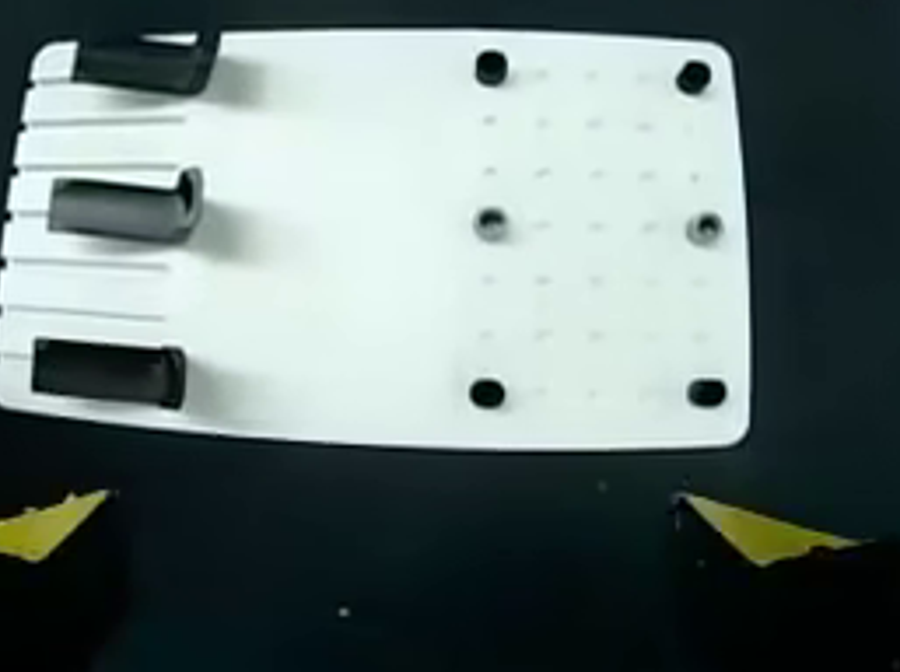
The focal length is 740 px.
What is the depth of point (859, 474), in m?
0.243
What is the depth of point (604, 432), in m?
0.250
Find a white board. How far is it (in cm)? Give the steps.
Pixel: (334, 302)
Opposite edges: (371, 33), (371, 442)
Apparent span = 442 - 33 = 409 px
Actual span ~ 15.7 cm
Depth = focal length * actual span / apparent span = 740 * 15.7 / 409 = 28.4 cm
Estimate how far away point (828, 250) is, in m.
0.262
